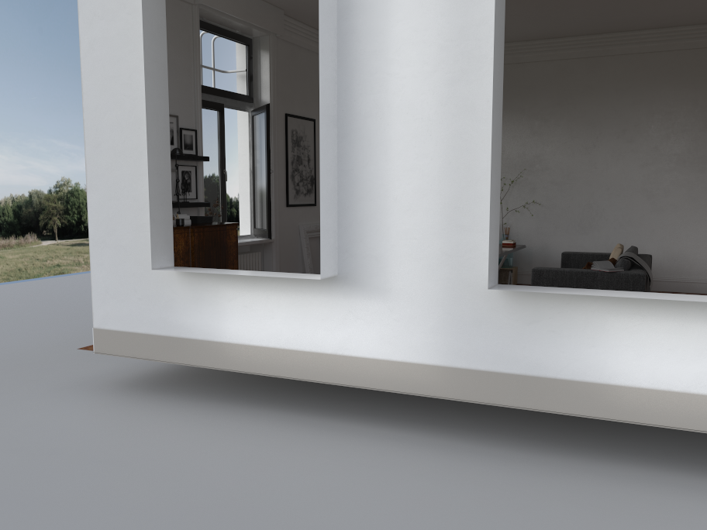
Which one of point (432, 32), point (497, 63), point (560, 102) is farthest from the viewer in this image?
point (560, 102)

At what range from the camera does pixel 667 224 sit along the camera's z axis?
35.2 ft

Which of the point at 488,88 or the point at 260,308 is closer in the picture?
the point at 488,88

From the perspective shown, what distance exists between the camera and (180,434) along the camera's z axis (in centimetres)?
550

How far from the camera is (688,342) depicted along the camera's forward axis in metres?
4.47

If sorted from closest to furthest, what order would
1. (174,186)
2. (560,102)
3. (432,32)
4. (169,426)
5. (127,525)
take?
(127,525), (432,32), (169,426), (174,186), (560,102)

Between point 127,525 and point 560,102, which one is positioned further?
point 560,102

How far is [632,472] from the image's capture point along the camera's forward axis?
4.78 meters

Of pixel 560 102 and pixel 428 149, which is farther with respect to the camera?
pixel 560 102

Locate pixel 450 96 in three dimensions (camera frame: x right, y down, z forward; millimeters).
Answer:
(697, -1207, 4964)

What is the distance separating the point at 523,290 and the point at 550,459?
1345 mm

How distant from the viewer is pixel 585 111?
36.3ft

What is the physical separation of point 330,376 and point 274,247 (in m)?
4.32

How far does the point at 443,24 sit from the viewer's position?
4.94m

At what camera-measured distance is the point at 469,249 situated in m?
5.01

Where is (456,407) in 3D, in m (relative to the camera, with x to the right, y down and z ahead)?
(0.93, 1.30, 6.21)

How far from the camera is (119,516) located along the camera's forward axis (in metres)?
4.09

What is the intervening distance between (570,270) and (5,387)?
20.4 feet

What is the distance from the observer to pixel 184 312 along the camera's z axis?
20.2 ft

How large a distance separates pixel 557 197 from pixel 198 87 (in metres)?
6.24

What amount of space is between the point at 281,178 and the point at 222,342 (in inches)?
165

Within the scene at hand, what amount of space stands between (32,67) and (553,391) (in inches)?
340

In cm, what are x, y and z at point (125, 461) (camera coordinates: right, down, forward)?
(-165, 143, 494)
